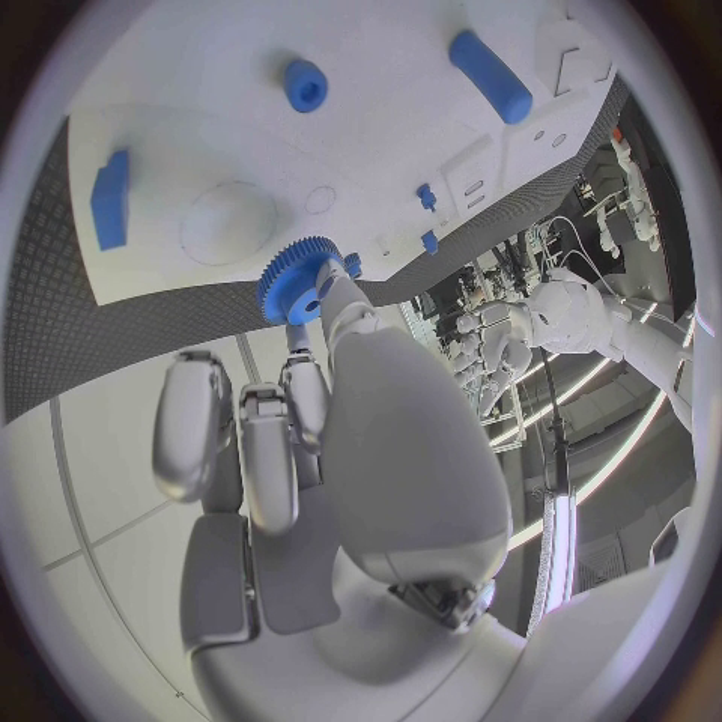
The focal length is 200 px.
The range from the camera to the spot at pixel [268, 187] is 9 centimeters.
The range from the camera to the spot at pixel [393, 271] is 36 centimeters.
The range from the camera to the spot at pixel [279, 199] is 11 centimeters.
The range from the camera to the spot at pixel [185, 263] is 10 centimeters.
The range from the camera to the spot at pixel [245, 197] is 9 centimeters.
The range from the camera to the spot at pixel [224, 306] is 19 centimeters.
